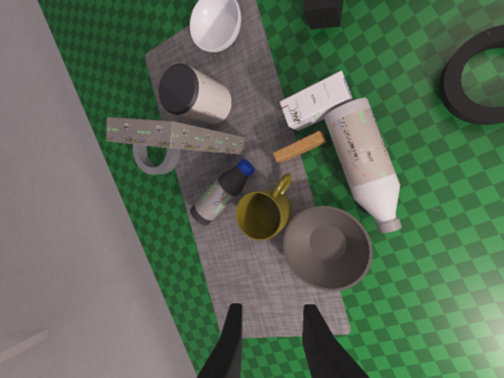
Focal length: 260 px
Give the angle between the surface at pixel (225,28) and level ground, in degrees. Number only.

0

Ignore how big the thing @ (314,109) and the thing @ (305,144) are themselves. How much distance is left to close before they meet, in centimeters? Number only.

2

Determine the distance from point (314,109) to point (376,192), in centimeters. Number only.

14

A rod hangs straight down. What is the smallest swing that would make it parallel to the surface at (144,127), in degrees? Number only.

90

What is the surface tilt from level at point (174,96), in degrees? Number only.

0

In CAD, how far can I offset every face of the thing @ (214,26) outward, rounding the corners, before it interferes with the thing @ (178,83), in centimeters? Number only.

4

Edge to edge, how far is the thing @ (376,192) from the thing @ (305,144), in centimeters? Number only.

1

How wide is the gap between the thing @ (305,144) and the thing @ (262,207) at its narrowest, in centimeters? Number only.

2

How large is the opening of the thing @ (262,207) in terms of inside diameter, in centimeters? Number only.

7

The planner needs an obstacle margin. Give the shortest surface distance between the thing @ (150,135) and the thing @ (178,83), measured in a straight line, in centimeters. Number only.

2

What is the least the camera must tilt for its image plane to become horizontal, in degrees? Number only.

24

